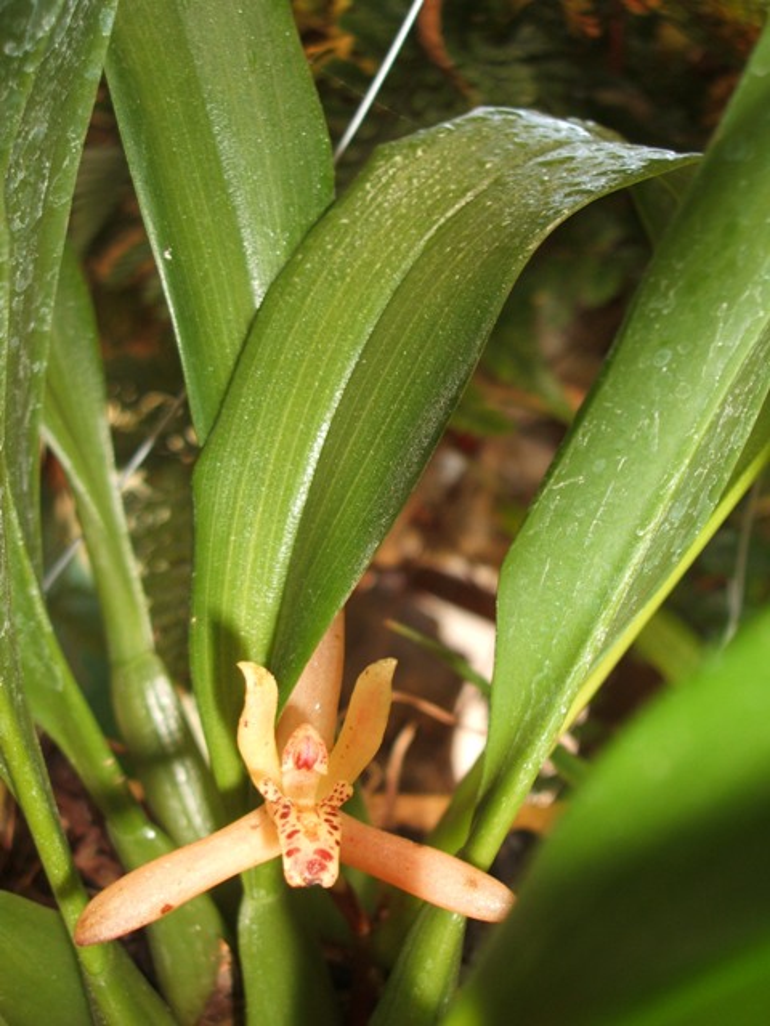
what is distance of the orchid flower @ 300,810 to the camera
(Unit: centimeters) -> 23.3 centimeters
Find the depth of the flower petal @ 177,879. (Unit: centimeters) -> 23.4 centimeters
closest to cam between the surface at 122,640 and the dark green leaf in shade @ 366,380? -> the dark green leaf in shade @ 366,380
